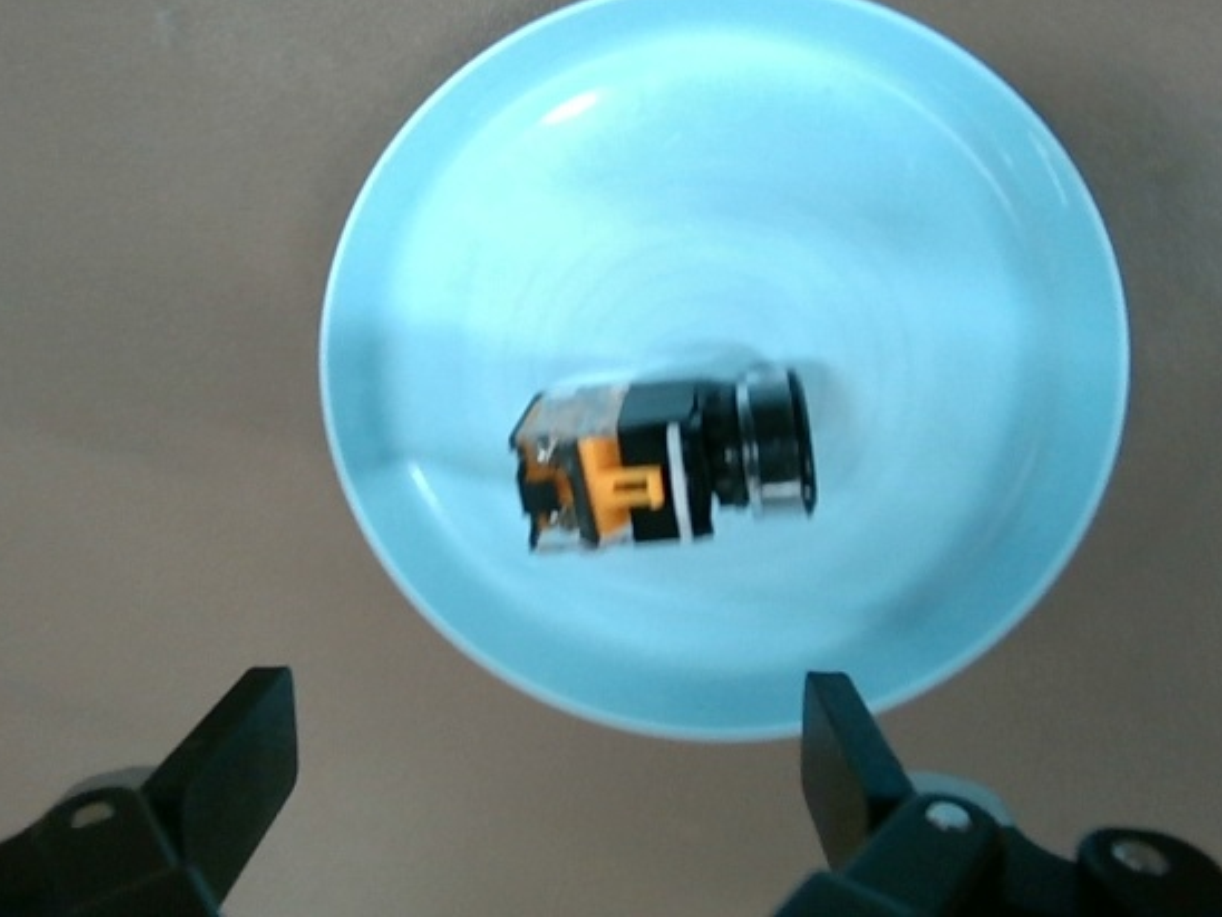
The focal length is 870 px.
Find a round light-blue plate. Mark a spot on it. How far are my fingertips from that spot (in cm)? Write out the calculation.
Where the fingertips would meet: pixel (548, 717), depth: about 16.4 cm
Round light-blue plate: pixel (440, 181), depth: about 20.2 cm
Ahead = object depth - fingertip depth = 20.2 - 16.4 = 3.8 cm
Right of the fingertips: about -2.8 cm
Down from the fingertips: about -11.1 cm
Straight-line distance = sqrt(ahead^2 + right^2 + down^2) = sqrt(3.8^2 + (-2.8)^2 + (-11.1)^2) = 12.1 cm
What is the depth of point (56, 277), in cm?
23.4
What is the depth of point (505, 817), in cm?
27.5
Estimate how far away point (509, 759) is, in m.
0.267
